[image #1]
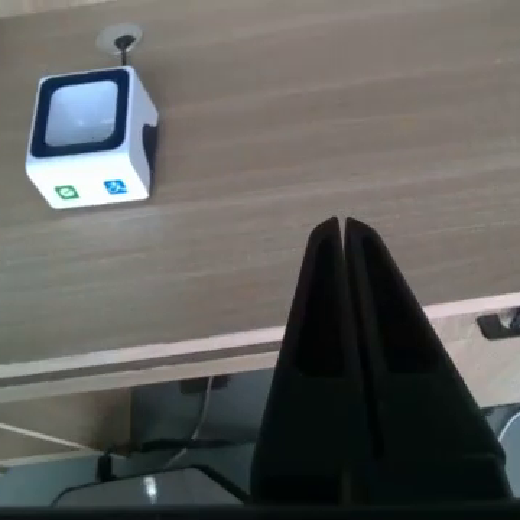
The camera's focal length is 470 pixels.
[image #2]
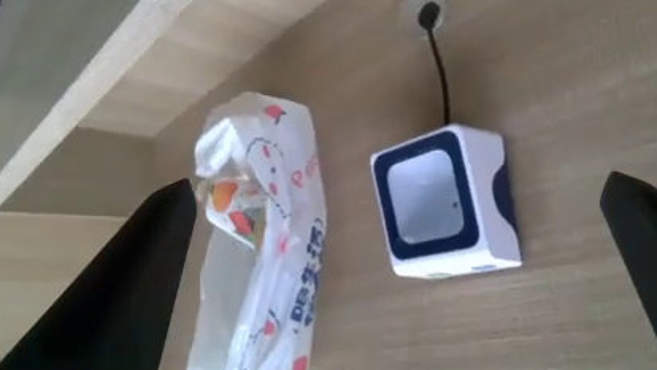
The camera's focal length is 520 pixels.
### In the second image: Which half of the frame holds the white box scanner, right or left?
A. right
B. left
A. right

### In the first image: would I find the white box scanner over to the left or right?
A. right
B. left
B. left

